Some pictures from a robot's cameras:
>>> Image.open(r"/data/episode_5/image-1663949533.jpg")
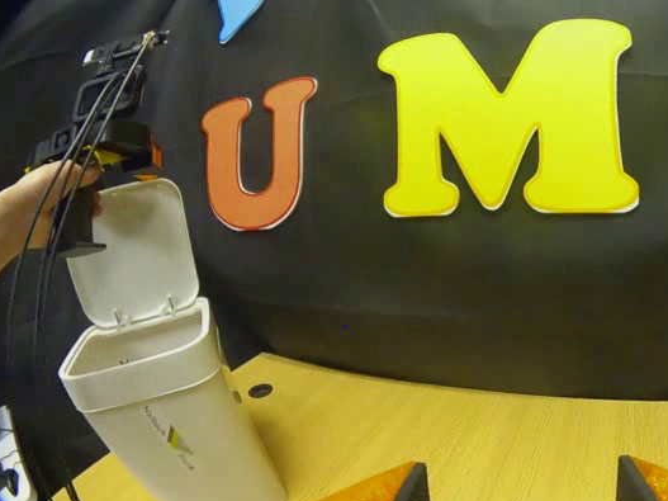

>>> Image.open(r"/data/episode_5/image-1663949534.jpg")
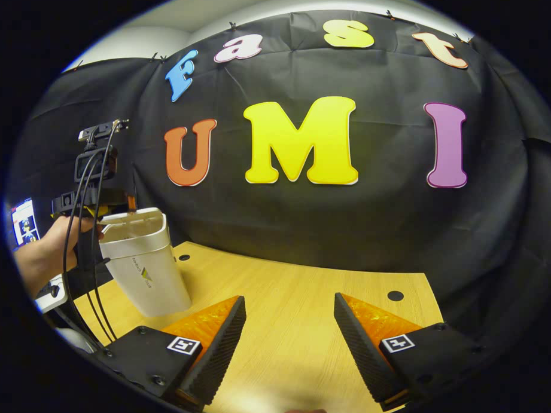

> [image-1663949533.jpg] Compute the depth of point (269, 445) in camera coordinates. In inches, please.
23.0
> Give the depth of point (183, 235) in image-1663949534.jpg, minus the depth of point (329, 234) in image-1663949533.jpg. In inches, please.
5.7
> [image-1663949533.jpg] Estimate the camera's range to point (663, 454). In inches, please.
13.1
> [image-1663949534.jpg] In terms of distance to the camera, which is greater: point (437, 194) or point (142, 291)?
point (437, 194)
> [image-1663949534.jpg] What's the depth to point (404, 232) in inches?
19.2
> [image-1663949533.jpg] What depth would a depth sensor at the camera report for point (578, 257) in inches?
17.5
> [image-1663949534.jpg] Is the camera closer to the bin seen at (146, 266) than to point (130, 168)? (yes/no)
yes
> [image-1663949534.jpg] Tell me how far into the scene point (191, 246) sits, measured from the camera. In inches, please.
33.0
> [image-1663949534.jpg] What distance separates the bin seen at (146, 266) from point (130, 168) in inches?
29.1
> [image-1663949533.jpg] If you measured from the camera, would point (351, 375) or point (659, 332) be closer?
point (659, 332)
